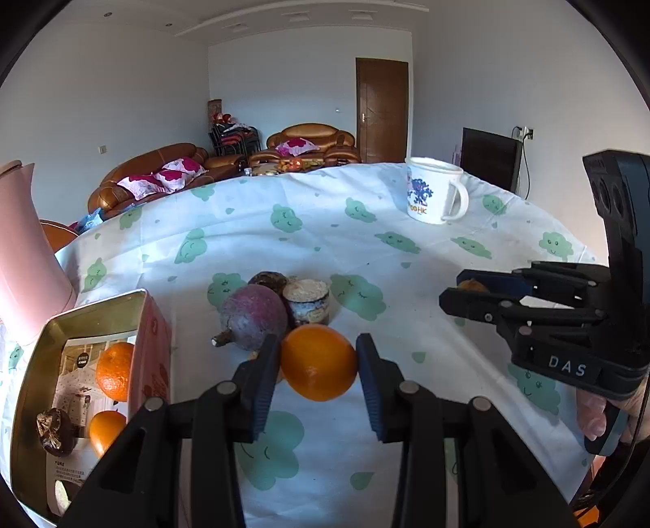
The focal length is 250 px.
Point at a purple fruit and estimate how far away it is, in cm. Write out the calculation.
Position in the image: (254, 317)
Opposite edges: (228, 329), (283, 302)
Apparent span = √((283 - 228)² + (329 - 302)²) = 61 px
True span ≈ 4.2 cm
Depth = focal length · true span / apparent span = 250 · 4.2 / 61 = 17.2 cm
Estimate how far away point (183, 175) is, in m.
2.20
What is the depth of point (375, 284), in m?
0.24
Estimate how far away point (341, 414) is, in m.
0.14
